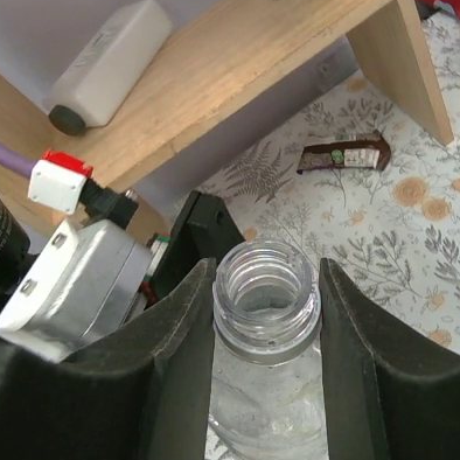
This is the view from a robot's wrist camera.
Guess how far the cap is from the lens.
around 18.8in
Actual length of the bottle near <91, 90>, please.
around 7.2in
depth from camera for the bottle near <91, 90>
around 18.5in
